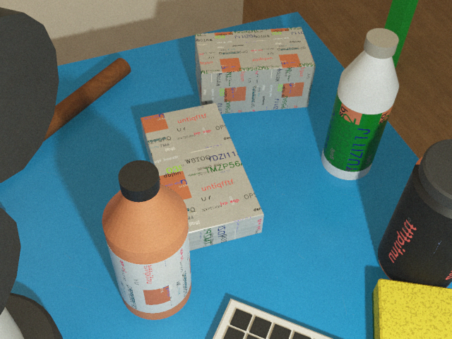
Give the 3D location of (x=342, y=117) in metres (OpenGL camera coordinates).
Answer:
(0.122, 0.054, -0.567)

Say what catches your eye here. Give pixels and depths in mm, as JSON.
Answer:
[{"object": "bottle", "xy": [148, 243], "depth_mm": 419}]

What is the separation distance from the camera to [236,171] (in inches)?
23.17

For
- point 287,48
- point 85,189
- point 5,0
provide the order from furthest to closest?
point 5,0
point 287,48
point 85,189

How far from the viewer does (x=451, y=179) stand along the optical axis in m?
0.438

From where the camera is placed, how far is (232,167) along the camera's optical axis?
0.592 m

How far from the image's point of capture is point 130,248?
42.1cm

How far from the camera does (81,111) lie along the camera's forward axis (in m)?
0.679

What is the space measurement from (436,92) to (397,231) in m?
1.683

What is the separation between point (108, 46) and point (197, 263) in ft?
1.980

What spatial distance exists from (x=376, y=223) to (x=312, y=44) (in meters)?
0.314

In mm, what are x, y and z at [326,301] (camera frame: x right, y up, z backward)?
(98, -129, -531)

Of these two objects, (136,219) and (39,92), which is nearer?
(39,92)

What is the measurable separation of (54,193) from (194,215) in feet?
0.558

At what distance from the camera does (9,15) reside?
0.947 feet

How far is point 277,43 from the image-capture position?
0.676m

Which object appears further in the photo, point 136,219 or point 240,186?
point 240,186

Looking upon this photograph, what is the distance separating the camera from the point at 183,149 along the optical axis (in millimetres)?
607
